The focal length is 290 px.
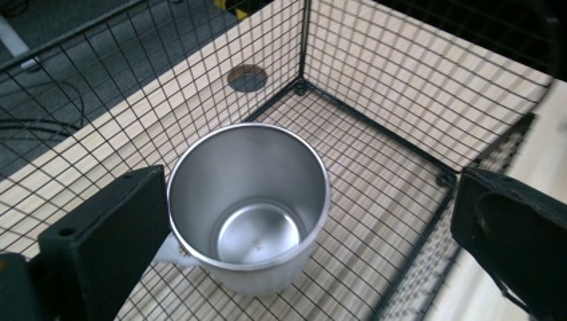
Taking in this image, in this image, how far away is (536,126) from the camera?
1.074 feet

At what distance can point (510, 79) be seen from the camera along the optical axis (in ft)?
1.206

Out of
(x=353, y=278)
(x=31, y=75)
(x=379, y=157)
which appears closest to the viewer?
(x=353, y=278)

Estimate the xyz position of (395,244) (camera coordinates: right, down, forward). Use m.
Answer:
(0.096, 0.072, 0.249)

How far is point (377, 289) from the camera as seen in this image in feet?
0.751

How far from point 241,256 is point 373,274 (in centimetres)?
10.9

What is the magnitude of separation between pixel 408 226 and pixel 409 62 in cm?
23.2

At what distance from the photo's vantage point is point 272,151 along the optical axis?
198 millimetres

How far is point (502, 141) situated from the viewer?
0.227 meters

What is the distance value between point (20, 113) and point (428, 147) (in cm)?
151.6

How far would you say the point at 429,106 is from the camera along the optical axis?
1.104ft

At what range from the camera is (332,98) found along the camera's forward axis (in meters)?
0.333

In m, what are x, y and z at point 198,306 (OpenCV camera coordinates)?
(-0.065, 0.112, 0.221)

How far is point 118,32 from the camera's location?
1.442 m

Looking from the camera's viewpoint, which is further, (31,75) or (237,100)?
(31,75)

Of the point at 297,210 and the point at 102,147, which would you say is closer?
the point at 297,210

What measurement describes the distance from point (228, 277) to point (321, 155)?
176 mm

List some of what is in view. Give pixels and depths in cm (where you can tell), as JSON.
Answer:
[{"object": "basket walls", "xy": [375, 68]}, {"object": "dark disc", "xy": [246, 79], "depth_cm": 35.7}, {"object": "cup", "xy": [250, 206], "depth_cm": 25.8}]
